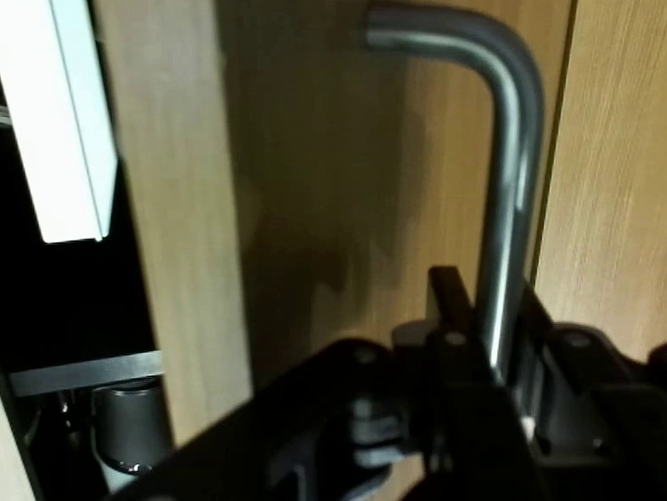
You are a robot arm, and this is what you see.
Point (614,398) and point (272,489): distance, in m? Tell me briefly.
Around 0.055 m.
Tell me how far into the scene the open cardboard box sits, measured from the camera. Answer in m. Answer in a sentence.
I can't see the open cardboard box here.
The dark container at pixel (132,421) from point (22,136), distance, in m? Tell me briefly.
approx 0.268 m
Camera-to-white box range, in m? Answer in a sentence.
It's 0.437 m away.
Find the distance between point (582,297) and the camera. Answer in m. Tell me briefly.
Close to 0.574 m.
